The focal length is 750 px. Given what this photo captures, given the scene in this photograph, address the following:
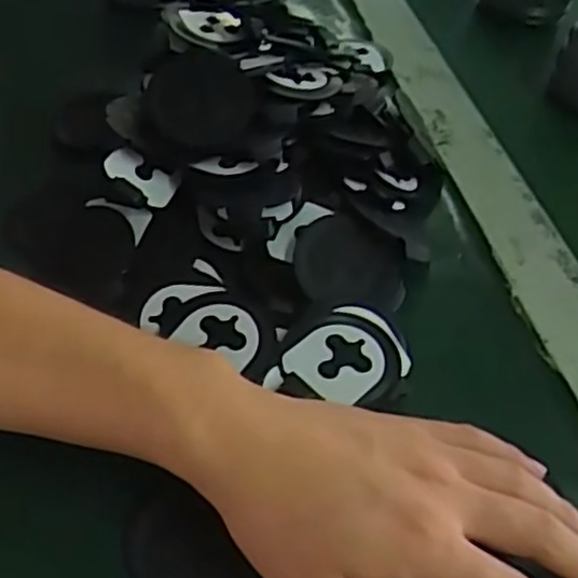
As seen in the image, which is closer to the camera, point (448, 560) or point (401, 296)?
point (448, 560)

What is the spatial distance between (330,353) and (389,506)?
115 millimetres

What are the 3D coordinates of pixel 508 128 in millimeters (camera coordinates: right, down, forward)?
(178, -130, 664)

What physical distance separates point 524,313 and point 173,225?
0.205 m

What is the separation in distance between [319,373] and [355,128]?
0.169 m

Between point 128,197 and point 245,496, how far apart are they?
0.206 meters

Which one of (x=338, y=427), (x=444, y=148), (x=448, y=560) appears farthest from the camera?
(x=444, y=148)

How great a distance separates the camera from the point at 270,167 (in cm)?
43.7

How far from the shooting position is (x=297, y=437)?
0.967 feet

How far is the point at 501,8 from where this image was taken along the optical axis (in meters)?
0.714

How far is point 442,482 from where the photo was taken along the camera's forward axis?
0.994ft

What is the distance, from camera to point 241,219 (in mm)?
419

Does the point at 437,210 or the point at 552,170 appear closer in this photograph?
the point at 437,210

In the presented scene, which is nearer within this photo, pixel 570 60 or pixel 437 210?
pixel 437 210

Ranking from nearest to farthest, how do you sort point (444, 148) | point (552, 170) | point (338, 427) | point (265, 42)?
point (338, 427) < point (265, 42) < point (444, 148) < point (552, 170)

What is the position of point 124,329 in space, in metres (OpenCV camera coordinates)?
(-0.073, 0.018, 0.323)

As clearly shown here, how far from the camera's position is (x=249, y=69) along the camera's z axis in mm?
458

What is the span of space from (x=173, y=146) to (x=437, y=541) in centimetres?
25.9

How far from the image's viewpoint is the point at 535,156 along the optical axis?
657 mm

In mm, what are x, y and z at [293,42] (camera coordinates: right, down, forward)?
(1, -150, 479)

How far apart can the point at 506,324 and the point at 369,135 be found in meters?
0.138

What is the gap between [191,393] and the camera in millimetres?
295

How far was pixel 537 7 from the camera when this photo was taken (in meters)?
0.687
